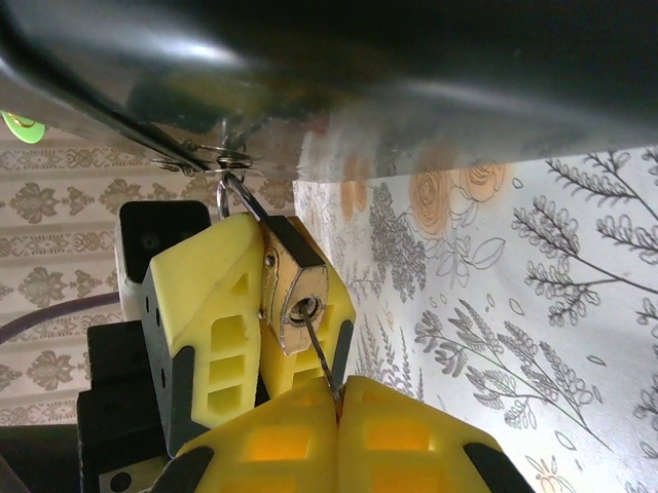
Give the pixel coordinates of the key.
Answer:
(320, 355)

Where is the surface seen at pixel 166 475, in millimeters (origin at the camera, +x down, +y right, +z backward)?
(33, -24, -57)

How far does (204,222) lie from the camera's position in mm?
202

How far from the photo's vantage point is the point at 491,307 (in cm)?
13.4

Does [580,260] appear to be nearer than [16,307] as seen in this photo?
Yes

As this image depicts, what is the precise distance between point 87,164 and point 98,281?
201 mm

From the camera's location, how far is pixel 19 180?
660 mm

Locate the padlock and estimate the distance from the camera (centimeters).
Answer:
(293, 272), 9.8 centimeters

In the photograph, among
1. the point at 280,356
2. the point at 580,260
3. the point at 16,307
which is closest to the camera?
the point at 580,260

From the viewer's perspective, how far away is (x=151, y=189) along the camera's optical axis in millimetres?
699

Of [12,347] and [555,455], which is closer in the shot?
[555,455]

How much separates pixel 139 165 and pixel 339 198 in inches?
19.83

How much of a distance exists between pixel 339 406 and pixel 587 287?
65 mm

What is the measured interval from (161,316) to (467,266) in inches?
4.10

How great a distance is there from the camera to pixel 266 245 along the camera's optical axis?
109 millimetres

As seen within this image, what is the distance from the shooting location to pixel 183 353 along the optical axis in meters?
0.106

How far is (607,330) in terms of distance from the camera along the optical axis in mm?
89

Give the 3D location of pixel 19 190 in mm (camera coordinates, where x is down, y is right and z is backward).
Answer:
(-93, -521, -660)

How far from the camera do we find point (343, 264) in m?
0.347
